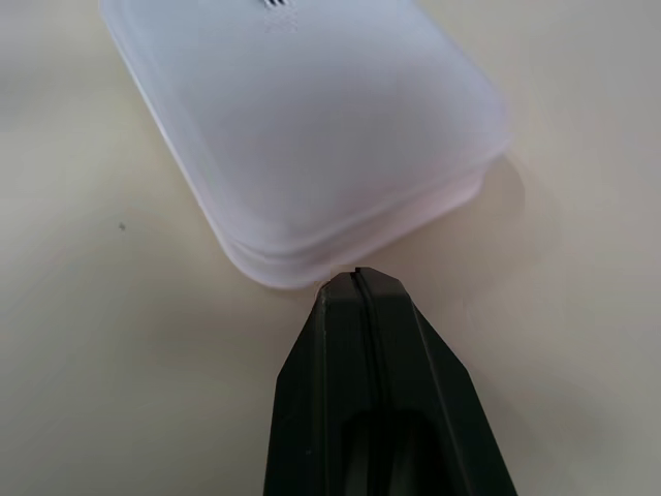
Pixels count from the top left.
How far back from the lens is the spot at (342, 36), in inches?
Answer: I'd estimate 4.5 inches.
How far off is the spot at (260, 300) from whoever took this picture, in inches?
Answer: 3.9 inches.
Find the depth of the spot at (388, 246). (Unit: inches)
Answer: I'd estimate 4.2 inches.
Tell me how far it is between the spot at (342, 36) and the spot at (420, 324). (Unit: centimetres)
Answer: Straight line: 8.6 centimetres.
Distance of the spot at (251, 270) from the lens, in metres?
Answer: About 0.100 metres from the camera.
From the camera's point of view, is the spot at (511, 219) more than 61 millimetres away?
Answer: yes
